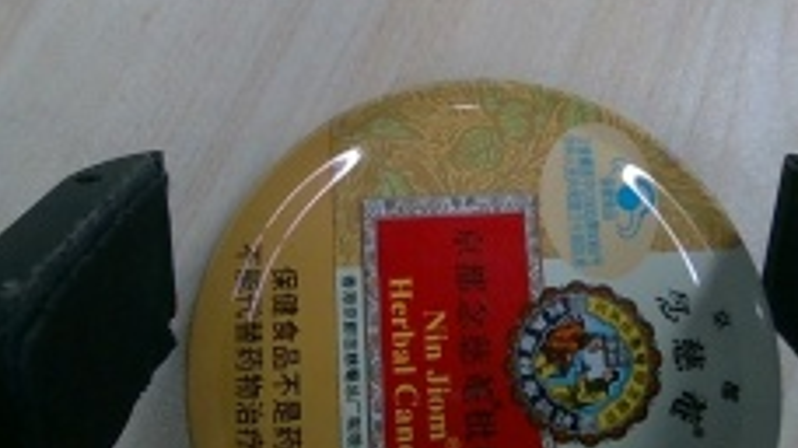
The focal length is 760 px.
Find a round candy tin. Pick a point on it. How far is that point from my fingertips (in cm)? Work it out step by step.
Where the fingertips would meet: pixel (467, 197), depth: about 11.4 cm
Round candy tin: pixel (481, 397), depth: about 8.8 cm
Forward = object depth - fingertip depth = 8.8 - 11.4 = -2.6 cm
Right of the fingertips: about 0.0 cm
Down from the fingertips: about 2.2 cm
Total distance = sqrt(forward^2 + right^2 + down^2) = sqrt((-2.6)^2 + 0.0^2 + 2.2^2) = 3.4 cm
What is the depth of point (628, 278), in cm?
9.2
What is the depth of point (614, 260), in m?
0.092
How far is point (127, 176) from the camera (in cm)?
8.4
